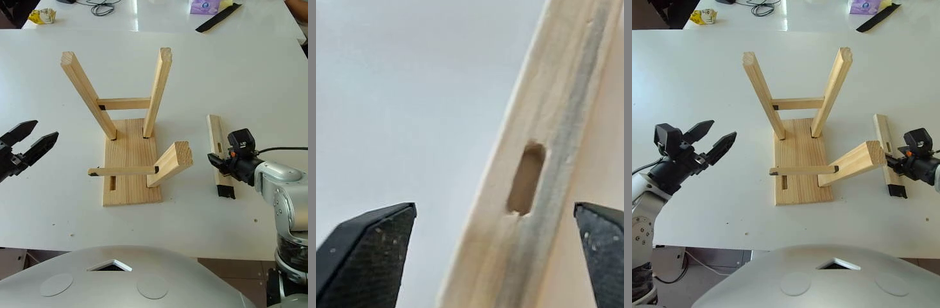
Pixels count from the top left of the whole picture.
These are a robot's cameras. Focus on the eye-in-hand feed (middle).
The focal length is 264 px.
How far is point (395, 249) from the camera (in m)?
0.086
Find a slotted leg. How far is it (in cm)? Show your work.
Location: (526, 233)
Edge pixels: (485, 175), (565, 203)
Size in pixels = √((565 − 485)² + (203 − 175)²) = 85 px
Actual size ≈ 3.4 cm
Distance from the camera = focal length × actual size / size in pixels = 264 × 3.4 / 85 = 10.6 cm
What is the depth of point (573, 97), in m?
0.115
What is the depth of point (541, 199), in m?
0.105
